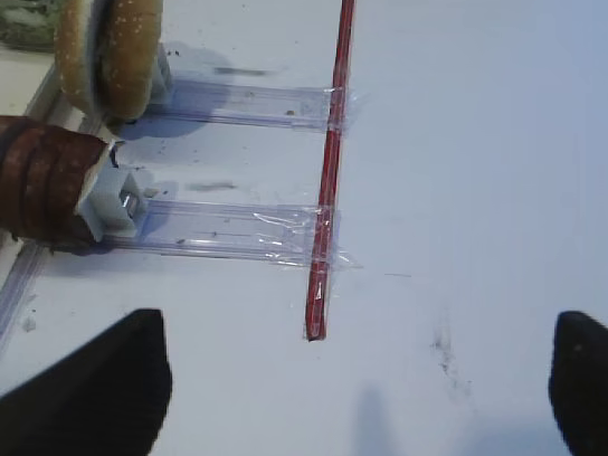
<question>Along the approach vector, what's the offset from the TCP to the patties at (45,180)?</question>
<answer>approx. 16.5 cm</answer>
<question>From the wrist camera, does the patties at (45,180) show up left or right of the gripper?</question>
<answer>left</answer>
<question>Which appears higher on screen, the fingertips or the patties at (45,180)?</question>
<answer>the patties at (45,180)</answer>
